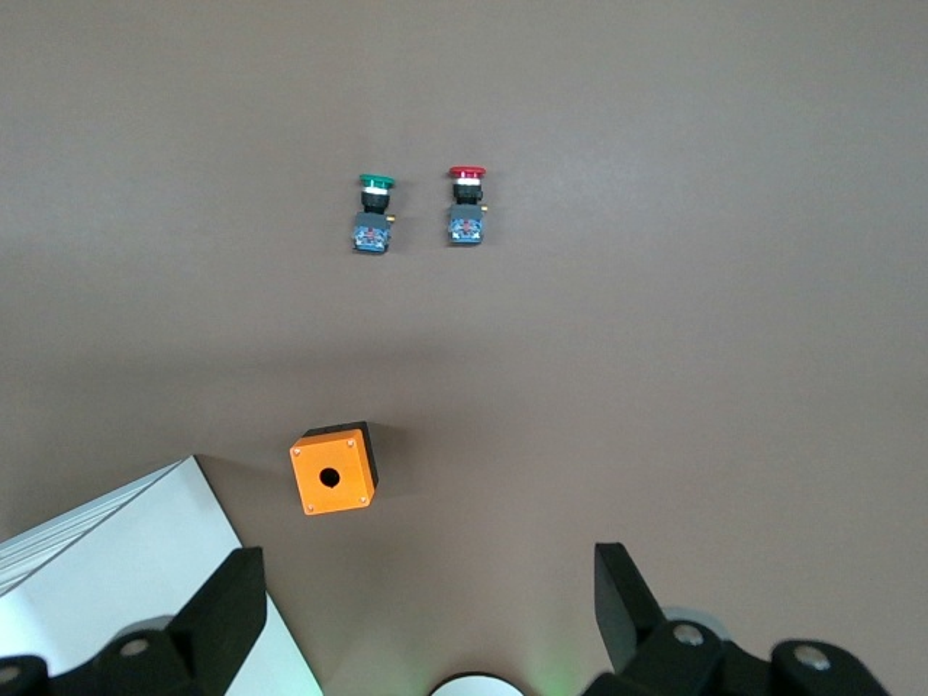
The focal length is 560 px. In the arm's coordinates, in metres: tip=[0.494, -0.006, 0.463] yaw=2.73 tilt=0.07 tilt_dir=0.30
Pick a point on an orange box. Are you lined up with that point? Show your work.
Orange box: pixel (334, 457)
Going straight down, the gripper lands at: (474, 337)
Offset right in the image ≈ -0.148 m
Offset up in the image ≈ -0.118 m
Image right, in the arm's axes = (cos(yaw), sin(yaw)) = (cos(2.73), sin(2.73)) = (-0.916, 0.400)
Image up, in the arm's axes = (-sin(yaw), cos(yaw)) = (-0.400, -0.916)
Move = offset right × image right + offset up × image up = -0.148 × (-0.916, 0.400) + (-0.118) × (-0.400, -0.916) = (0.183, 0.049) m
New position = tip + move = (0.494, -0.006) + (0.183, 0.049) = (0.677, 0.043) m
Distance to move = √(0.183² + 0.049²) = 0.189 m
Lined up (within 0.02 m)? 0.189 ≥ 0.02, so no
